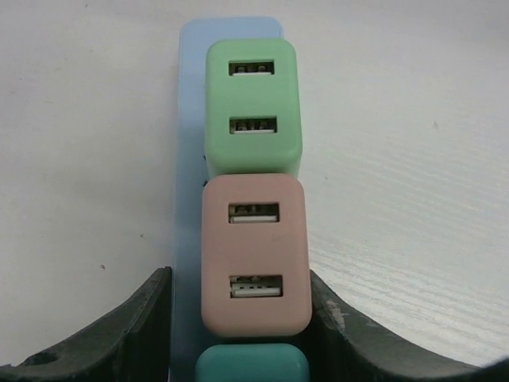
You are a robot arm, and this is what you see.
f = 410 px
lateral correction for the light-blue power strip (cm; positive means right): -1.5
finger-to-teal plug @ x=252, y=376 gap (cm): 6.2
remaining stroke from the gripper tips to the light-blue power strip (cm): 11.2
